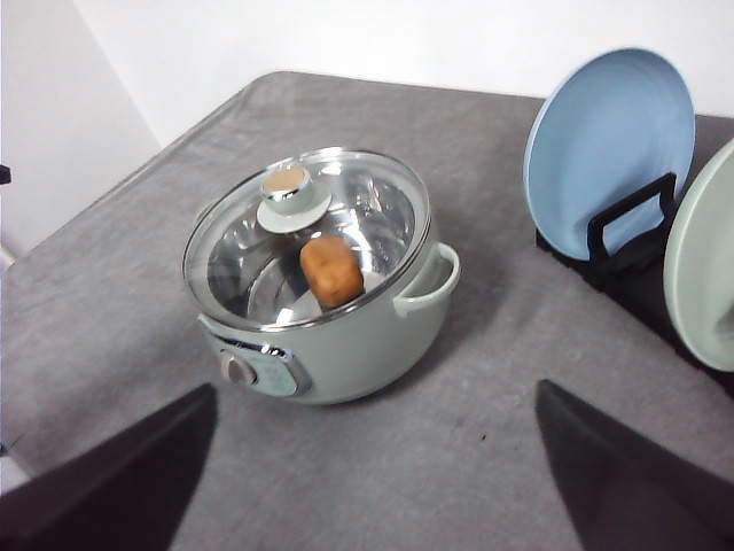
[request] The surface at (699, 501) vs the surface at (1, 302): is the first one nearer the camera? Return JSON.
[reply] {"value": true}
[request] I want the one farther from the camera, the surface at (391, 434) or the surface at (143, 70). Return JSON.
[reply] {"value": "surface at (143, 70)"}
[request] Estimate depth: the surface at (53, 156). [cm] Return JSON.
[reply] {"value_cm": 133.5}
